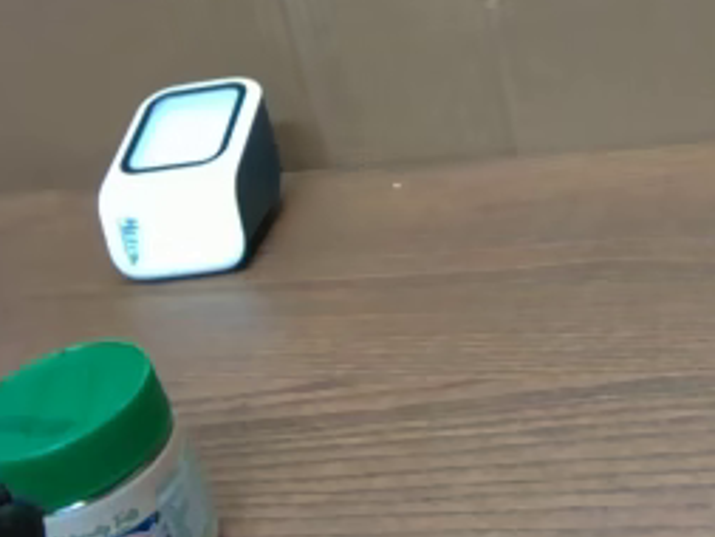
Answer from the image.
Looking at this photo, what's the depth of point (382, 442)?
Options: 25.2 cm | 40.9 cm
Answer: 40.9 cm
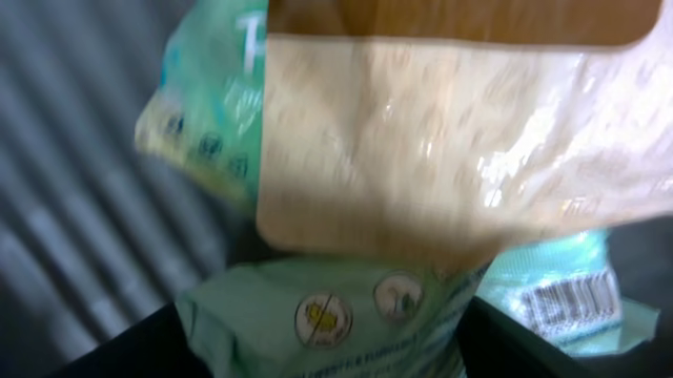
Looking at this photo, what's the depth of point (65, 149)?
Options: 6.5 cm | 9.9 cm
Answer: 9.9 cm
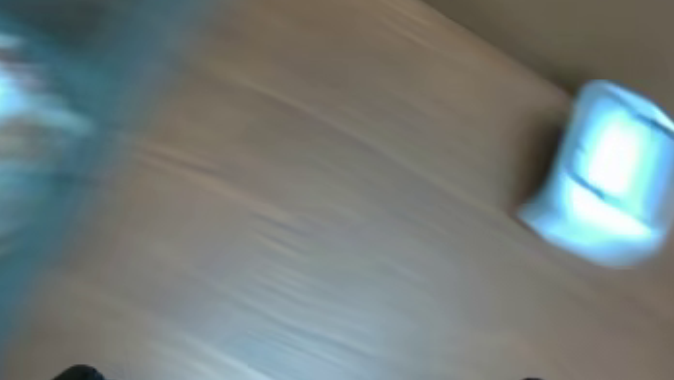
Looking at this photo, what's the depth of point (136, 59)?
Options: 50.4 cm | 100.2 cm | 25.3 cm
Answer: 50.4 cm
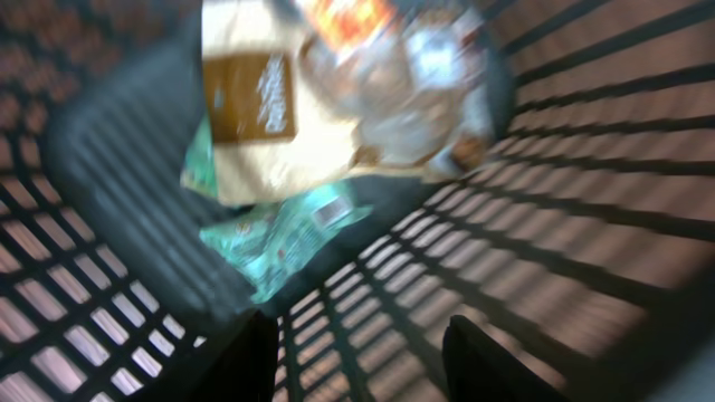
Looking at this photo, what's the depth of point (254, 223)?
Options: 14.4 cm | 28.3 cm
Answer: 28.3 cm
